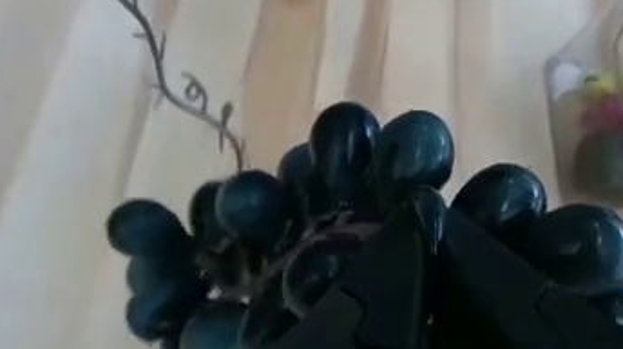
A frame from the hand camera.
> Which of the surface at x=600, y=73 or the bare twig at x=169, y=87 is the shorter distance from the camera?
The bare twig at x=169, y=87, I think.
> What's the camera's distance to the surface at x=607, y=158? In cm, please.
36.1 cm, roughly.
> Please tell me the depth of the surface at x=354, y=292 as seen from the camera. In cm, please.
Depth: 7.4 cm.
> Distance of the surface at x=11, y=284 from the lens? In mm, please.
It's 262 mm away.
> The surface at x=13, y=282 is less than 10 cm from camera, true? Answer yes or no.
no
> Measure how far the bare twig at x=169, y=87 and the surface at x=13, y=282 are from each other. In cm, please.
Just about 11.8 cm.
